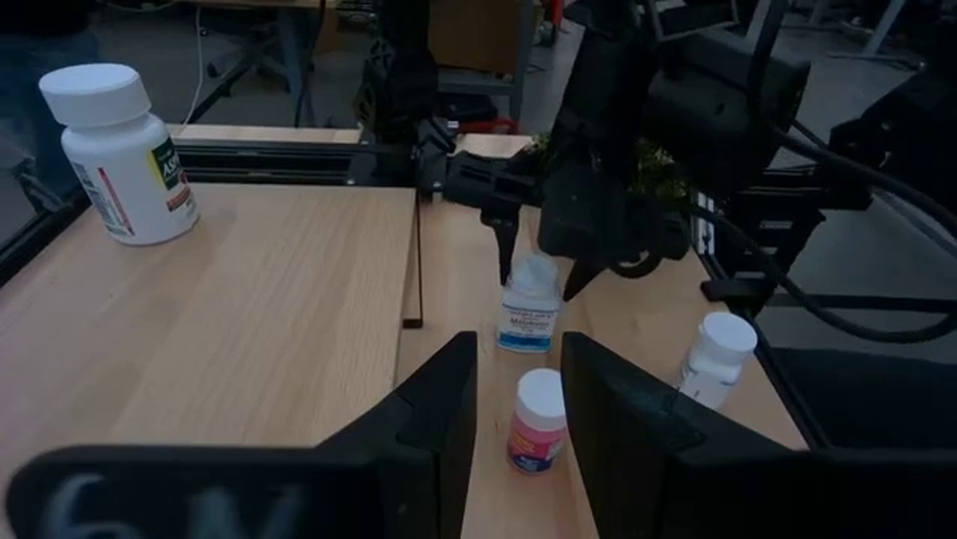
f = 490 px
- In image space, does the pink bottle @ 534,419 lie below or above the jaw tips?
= below
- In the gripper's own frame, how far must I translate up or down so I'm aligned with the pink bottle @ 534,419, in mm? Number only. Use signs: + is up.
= -140
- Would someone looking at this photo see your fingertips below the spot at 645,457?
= no
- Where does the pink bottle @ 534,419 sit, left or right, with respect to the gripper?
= right
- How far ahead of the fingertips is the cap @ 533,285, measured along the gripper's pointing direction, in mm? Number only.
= 274
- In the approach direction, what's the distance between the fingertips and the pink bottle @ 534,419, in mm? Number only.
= 166
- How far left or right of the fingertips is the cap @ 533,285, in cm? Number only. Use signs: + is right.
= 3.1
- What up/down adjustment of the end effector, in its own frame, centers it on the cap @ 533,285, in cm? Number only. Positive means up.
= -8.8
